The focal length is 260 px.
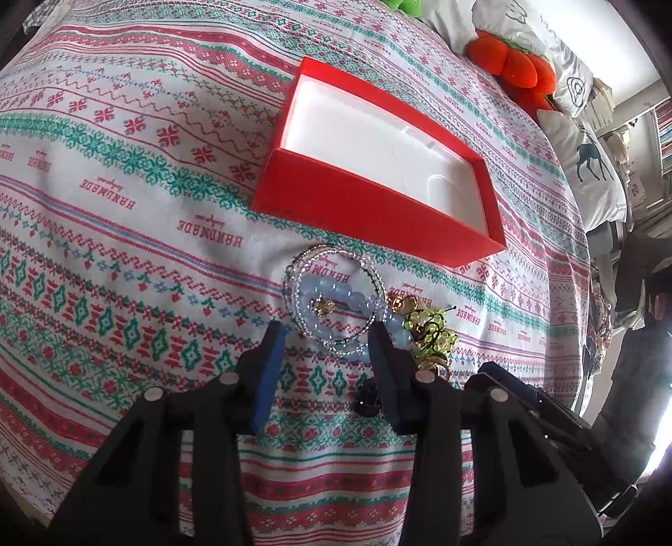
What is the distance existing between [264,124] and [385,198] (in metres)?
0.108

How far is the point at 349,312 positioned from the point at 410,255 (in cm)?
6.7

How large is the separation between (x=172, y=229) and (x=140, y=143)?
0.060m

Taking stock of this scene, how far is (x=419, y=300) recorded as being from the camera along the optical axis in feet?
0.586

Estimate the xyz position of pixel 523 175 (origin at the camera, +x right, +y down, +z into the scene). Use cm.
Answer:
(34.7, -15.5, 33.3)

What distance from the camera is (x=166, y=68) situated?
119mm

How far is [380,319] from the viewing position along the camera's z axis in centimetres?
16.2

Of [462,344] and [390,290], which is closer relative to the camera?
[390,290]

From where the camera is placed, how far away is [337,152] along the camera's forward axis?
0.136 metres

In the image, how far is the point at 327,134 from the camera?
13.6cm

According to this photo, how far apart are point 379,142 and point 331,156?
0.143ft

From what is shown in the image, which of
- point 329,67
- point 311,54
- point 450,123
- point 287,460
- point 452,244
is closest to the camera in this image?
point 287,460

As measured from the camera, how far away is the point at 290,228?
0.149 meters

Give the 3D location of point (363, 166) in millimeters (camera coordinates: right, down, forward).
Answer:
(22, -57, 142)

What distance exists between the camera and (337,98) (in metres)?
0.146

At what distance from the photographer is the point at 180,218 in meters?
0.123

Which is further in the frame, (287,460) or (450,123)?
(450,123)
